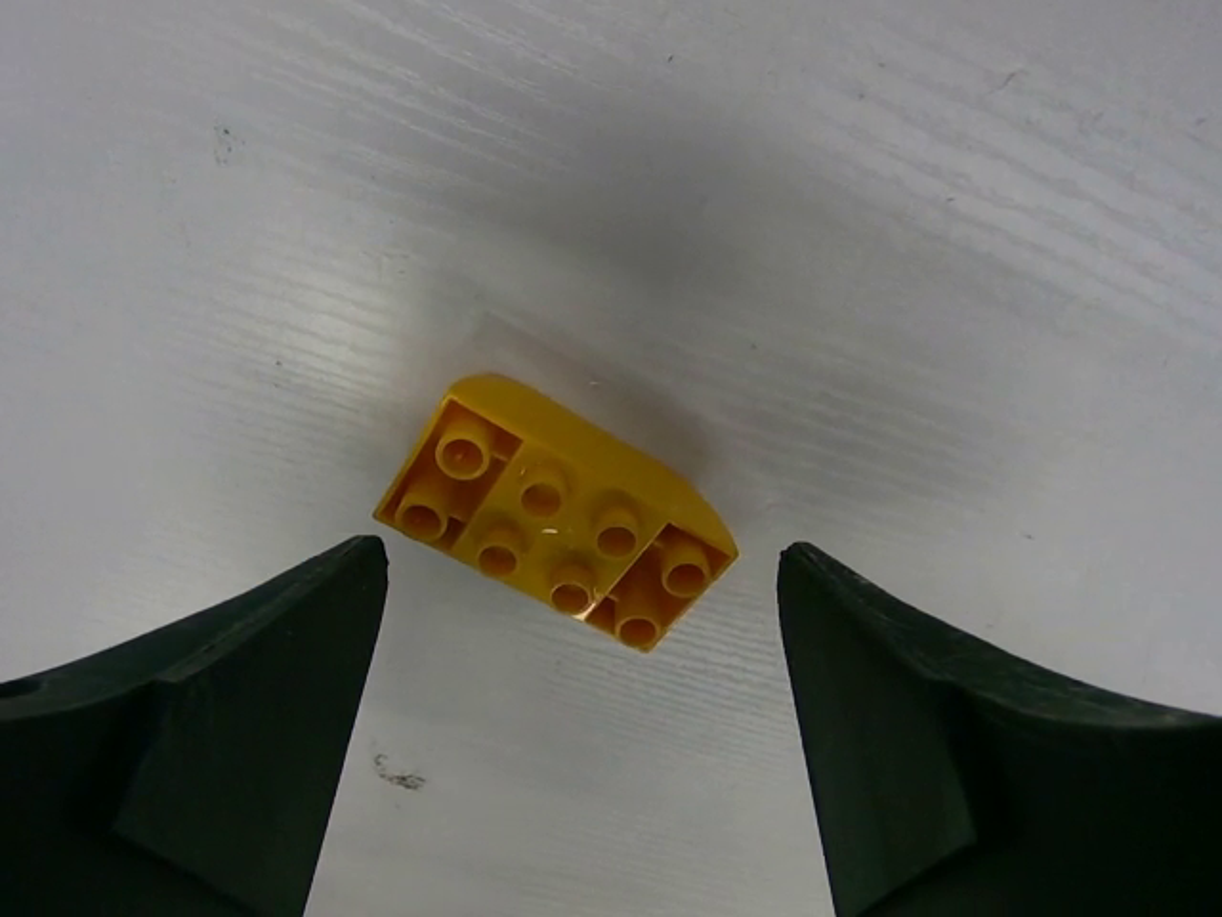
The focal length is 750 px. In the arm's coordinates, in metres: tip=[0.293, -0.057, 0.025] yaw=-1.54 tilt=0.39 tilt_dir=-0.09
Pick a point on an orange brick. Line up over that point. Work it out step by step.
Orange brick: pixel (554, 512)
Going straight down, the gripper lands at: (576, 554)
Offset right in the picture ≈ -0.004 m
Offset up in the picture ≈ 0.015 m
Picture right, in the arm's axes = (cos(yaw), sin(yaw)) = (cos(-1.54), sin(-1.54)) = (0.031, -1.000)
Picture up, in the arm's axes = (-sin(yaw), cos(yaw)) = (1.000, 0.031)
Move = offset right × picture right + offset up × picture up = -0.004 × (0.031, -1.000) + 0.015 × (1.000, 0.031) = (0.015, 0.004) m
Target = tip + move = (0.293, -0.057) + (0.015, 0.004) = (0.308, -0.053) m
Distance to move = √(0.015² + 0.004²) = 0.016 m
Lined up before the move (within 0.02 m)? 0.016 < 0.02, so yes
